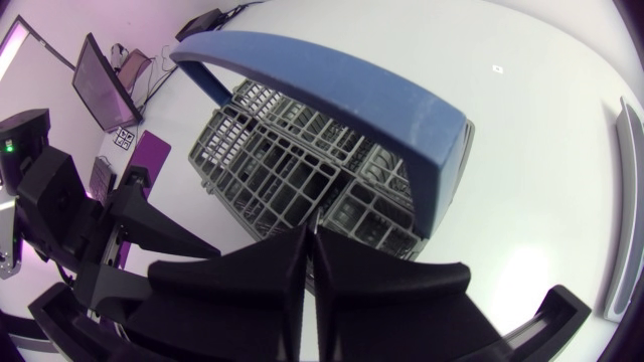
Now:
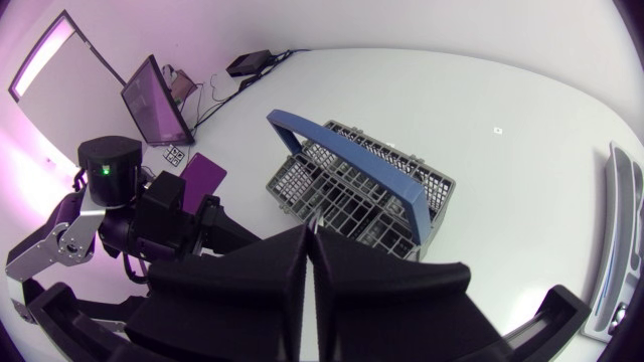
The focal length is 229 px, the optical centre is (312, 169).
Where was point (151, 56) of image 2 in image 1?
[89, 35]
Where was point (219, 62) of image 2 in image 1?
[170, 32]
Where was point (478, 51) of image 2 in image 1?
out of view
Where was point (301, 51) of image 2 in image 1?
[253, 4]
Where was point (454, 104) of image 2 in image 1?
[438, 39]
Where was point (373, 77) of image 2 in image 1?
[335, 17]
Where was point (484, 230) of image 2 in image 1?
[498, 196]
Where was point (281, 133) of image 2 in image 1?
[195, 77]
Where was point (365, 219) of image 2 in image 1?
[326, 196]
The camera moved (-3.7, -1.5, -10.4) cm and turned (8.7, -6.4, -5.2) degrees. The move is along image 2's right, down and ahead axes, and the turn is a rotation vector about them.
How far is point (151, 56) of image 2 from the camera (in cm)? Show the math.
Same point in image 1: (89, 35)
Lens distortion: too large to triangulate
Depth by eye ≈ 57.7 cm
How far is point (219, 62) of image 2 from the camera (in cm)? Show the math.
Same point in image 1: (170, 32)
Lens distortion: too large to triangulate
Depth by eye ≈ 130.5 cm
